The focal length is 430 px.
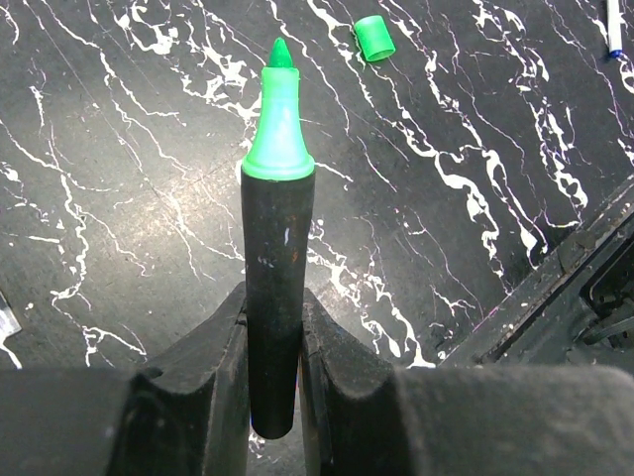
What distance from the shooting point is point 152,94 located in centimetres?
28.9

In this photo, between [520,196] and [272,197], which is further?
[520,196]

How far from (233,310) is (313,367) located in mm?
39

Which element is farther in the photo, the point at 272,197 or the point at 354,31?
the point at 354,31

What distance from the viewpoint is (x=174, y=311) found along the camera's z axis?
0.900 ft

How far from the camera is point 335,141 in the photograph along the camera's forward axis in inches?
13.24

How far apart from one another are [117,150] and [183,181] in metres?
0.05

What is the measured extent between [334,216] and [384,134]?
84 mm

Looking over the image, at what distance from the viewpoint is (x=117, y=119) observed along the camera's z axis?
0.28m

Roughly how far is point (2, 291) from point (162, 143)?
13.6 centimetres

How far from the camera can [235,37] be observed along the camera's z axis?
0.32 m

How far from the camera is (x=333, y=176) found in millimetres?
331

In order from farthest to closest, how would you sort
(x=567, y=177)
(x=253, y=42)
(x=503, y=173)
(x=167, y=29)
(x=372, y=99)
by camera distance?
(x=567, y=177), (x=503, y=173), (x=372, y=99), (x=253, y=42), (x=167, y=29)

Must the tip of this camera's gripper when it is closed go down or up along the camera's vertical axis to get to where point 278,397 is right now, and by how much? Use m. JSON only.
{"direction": "down", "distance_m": 0.023}

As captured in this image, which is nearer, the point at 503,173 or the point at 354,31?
the point at 354,31

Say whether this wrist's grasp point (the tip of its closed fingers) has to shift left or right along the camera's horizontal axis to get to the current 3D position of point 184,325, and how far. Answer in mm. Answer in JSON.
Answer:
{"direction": "left", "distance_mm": 72}

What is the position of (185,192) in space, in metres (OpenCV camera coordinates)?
(-0.090, -0.031, 0.288)

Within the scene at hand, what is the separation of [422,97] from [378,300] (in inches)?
7.00

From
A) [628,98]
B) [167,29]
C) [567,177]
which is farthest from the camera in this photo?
[628,98]

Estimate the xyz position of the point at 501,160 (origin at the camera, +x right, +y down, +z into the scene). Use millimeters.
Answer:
(163, -69, 395)

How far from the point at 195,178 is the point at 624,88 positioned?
1.496ft

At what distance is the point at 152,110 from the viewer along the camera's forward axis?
0.29 metres

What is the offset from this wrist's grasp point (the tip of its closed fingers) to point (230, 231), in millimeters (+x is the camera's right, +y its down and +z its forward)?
(-46, -24, 147)

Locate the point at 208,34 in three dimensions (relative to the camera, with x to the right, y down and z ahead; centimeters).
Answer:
(-8.0, -15.1, 31.1)

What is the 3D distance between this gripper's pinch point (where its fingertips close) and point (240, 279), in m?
0.15

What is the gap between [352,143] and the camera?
0.34 metres

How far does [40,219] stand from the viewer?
25.2 cm
